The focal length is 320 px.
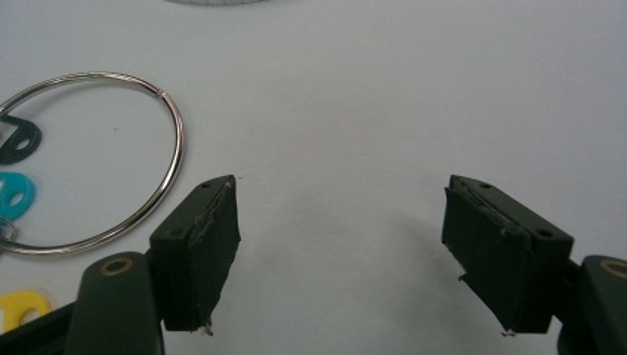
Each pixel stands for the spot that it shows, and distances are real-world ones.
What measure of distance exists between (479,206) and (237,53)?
138 mm

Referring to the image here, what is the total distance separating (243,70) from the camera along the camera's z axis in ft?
0.53

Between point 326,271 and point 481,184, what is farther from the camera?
point 326,271

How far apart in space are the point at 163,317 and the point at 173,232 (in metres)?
0.02

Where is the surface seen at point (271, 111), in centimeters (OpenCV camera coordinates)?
(-1.9, -3.0, 14.7)

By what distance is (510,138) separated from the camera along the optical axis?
138 mm

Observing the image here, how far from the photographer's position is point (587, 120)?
0.14 m

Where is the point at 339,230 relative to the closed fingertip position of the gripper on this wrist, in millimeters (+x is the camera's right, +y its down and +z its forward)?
(1, 13, 8)

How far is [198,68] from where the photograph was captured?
0.530 ft

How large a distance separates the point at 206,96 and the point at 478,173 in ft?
0.41

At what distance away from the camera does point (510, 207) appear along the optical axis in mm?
74

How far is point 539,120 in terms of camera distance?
14.2cm

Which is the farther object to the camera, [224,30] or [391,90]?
[224,30]

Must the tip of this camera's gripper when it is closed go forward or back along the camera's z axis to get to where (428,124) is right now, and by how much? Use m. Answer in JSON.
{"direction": "forward", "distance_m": 0.029}

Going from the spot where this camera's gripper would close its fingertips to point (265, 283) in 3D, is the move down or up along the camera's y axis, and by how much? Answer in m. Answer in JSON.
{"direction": "down", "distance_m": 0.030}

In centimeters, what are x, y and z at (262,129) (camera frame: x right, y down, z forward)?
(-2.2, -2.1, 14.3)

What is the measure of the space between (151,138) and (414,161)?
0.375ft

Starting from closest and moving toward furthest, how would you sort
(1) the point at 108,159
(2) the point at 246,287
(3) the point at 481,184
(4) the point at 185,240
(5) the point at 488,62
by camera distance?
(4) the point at 185,240, (3) the point at 481,184, (2) the point at 246,287, (1) the point at 108,159, (5) the point at 488,62

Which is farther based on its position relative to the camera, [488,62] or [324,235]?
[488,62]

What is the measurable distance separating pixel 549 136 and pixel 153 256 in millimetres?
157

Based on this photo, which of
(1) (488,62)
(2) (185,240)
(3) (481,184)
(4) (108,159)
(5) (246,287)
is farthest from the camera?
(1) (488,62)

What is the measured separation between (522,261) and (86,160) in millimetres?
159

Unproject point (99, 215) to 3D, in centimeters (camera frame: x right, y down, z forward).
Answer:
(-8.3, 1.5, 12.5)

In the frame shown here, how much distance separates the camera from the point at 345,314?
0.11 meters

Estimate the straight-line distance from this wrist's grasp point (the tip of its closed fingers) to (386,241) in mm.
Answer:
25

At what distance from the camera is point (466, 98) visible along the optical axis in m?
0.15

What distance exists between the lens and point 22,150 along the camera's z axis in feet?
0.45
